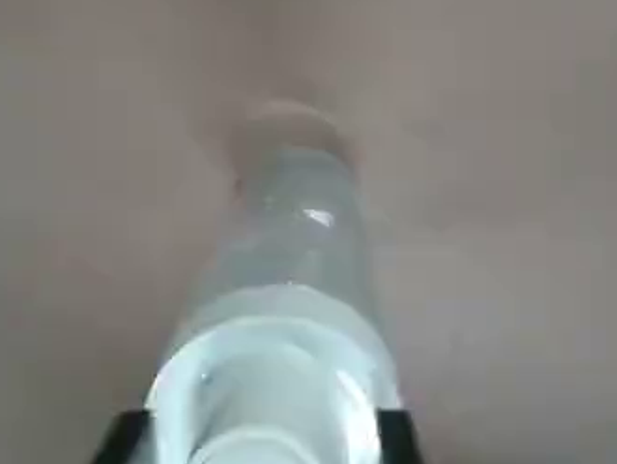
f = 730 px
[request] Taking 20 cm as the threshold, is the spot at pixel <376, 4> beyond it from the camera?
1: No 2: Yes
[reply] 2
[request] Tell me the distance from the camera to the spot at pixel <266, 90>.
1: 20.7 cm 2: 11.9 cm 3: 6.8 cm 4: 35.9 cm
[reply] 4
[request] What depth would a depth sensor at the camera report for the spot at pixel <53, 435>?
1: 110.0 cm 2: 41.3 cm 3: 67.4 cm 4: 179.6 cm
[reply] 2
